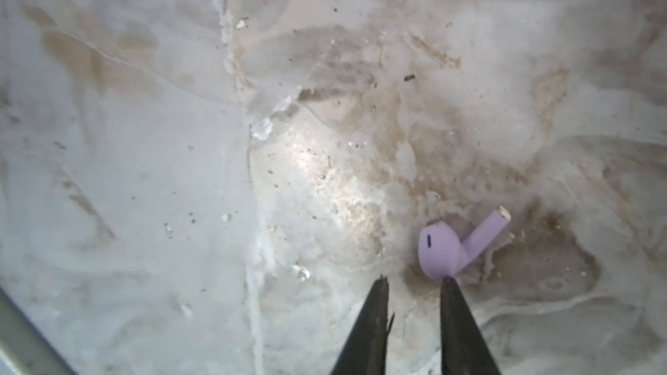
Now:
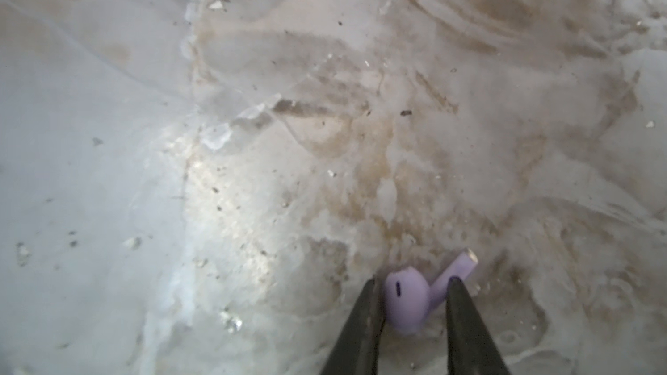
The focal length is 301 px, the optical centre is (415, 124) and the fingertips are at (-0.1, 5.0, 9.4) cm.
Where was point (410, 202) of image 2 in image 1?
[428, 161]
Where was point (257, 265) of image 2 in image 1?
[311, 228]
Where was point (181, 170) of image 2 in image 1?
[245, 160]
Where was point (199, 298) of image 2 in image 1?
[277, 256]
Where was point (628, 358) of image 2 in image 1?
out of view
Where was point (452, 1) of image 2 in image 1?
out of view
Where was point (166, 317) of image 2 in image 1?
[258, 270]
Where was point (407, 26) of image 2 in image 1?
out of view
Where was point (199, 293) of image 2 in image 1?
[275, 251]
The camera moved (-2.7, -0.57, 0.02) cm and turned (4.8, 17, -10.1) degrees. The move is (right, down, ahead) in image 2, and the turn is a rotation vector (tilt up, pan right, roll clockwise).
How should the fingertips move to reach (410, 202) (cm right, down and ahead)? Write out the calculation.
Same point in image 1: (428, 161)
Lens distortion: small
Without the rotation = (428, 161) rotated by (-4.8, -17, 10.1) degrees = (327, 182)
Disparity in x = 327 - 410 = -83 px
Pixels from centre = 327 - 415 = -88 px
Depth = (focal length * move right - pixels from centre * move ahead) / disparity = (301 * (-2.7) - (-88) * 0.02) / (-83) = (-812.7 - (-1.76)) / (-83) = -810.94 / (-83) = 9.8 cm
Right of the camera = (x - centre x) * depth / focal length = (410 - 415) * 9.8 / 301 = -0.2 cm
Down from the camera = (y - centre y) * depth / focal length = (202 - 124) * 9.8 / 301 = 2.5 cm
Offset = (right, down, depth) - fingertips = (-0.2, 2.5, 9.8) - (-0.1, 5.0, 9.4) = (-0.1, -2.5, 0.4) cm
Between the fingers? no
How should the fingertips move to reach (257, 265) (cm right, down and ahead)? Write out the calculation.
Same point in image 1: (311, 228)
Lens distortion: small
Without the rotation = (311, 228) rotated by (-4.8, -17, 10.1) degrees = (165, 246)
Disparity in x = 165 - 257 = -92 px
Pixels from centre = 165 - 415 = -250 px
Depth = (focal length * move right - pixels from centre * move ahead) / disparity = (301 * (-2.7) - (-250) * 0.02) / (-92) = (-812.7 - (-5)) / (-92) = -807.7 / (-92) = 8.8 cm
Right of the camera ~ -4.6 cm
Down from the camera ~ 3.9 cm
Offset = (right, down, depth) - fingertips = (-4.6, 3.9, 8.8) - (-0.1, 5.0, 9.4) = (-4.5, -1.1, -0.6) cm
Between the fingers? maybe
